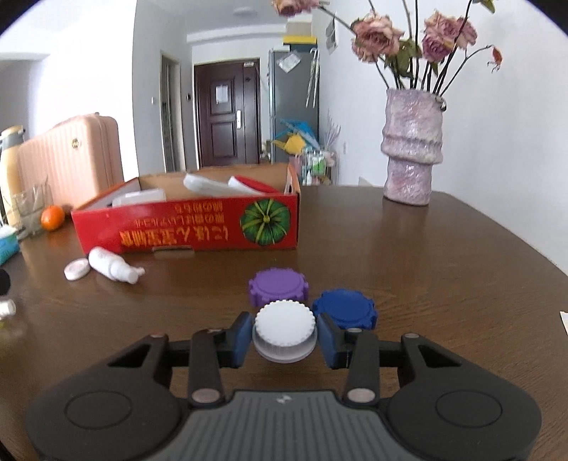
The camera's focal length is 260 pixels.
### Relative to the red cardboard box at (198, 231), how far back does the spot at pixel (108, 93) sit? No need to be exact.
1.64 m.

### Let me know the depth of the wooden table at (443, 284). No need to be exact.
0.25 m.

### From where this photo was taken, how far away is the purple cap at (277, 285)? No need to be exact.
0.23 m.

### At what distance from the camera does the dark blue cap at (344, 307) appear? No need to be exact.
0.20 m.

### please estimate depth for the white ridged cap at (284, 328)
No need to be exact.
0.13 m.

### i need the depth for the spot at pixel (291, 49)
No need to be exact.
2.35 m.

### Let me know the depth of the spot at pixel (94, 192). No need to be exact.
0.47 m.

### Depth estimate for the spot at pixel (480, 90), please. No need to be exact.
0.41 m.

